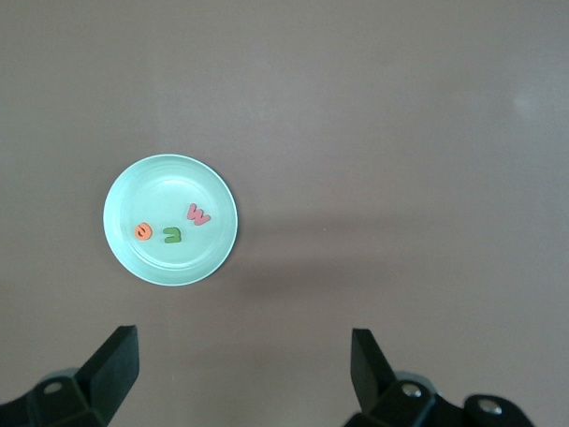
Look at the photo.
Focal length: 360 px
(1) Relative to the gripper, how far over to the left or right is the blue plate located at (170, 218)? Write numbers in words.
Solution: left by one hundred forty millimetres
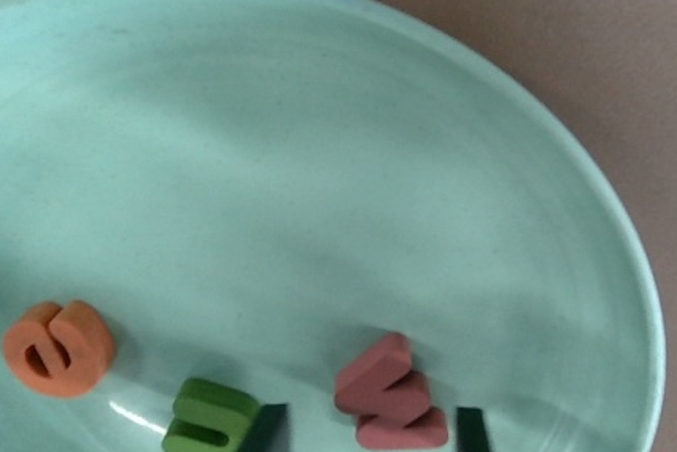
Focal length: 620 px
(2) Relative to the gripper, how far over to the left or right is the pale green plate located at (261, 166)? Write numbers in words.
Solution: left by twenty-five millimetres
